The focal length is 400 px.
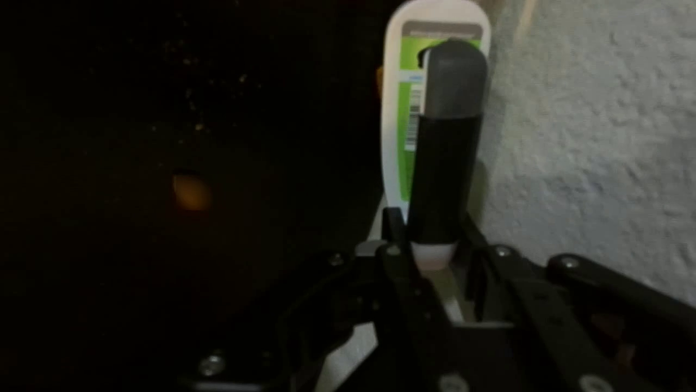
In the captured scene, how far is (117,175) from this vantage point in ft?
0.509

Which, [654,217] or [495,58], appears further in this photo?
[495,58]

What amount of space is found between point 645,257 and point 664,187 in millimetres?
21

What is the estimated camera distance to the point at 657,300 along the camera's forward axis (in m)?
0.102

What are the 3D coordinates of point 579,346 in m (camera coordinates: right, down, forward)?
(0.046, 0.030, 0.080)

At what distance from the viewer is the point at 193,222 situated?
18.0 centimetres

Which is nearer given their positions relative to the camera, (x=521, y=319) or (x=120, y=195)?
(x=521, y=319)

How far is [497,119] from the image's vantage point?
162mm

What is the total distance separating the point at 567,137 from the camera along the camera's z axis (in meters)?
0.137

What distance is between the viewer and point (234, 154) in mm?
173

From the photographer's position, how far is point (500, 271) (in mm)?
115

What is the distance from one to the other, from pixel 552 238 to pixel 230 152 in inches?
5.16

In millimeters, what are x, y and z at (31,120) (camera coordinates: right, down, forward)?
(-106, -26, 133)

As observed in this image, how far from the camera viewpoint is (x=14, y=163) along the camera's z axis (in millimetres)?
137

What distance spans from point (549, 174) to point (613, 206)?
24 mm

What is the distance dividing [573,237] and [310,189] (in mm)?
117

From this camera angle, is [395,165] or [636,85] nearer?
[636,85]
